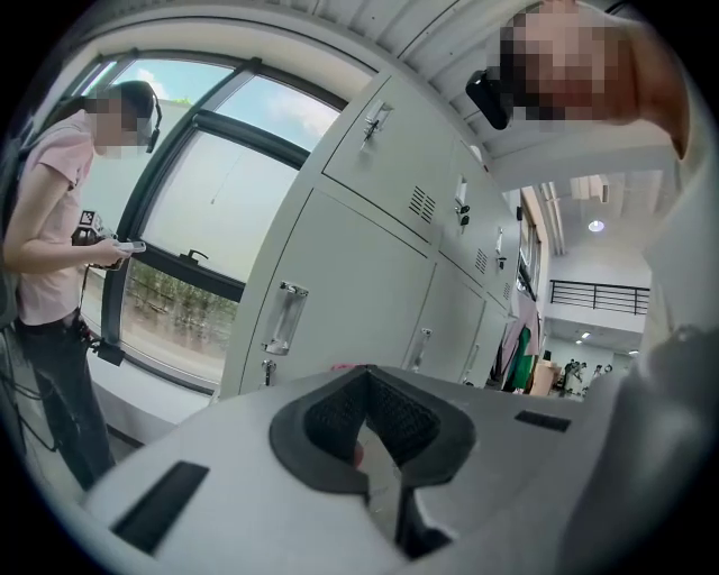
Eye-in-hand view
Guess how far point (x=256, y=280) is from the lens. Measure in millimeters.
Roughly 206 millimeters.
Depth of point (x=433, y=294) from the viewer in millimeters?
Roughly 364 millimeters.
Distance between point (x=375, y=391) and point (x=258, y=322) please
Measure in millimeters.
Roughly 191 millimeters.
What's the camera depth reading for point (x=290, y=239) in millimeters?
Roughly 222 millimeters.
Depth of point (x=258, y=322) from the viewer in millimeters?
Roughly 211 millimeters.
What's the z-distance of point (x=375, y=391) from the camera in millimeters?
Roughly 93 millimeters.
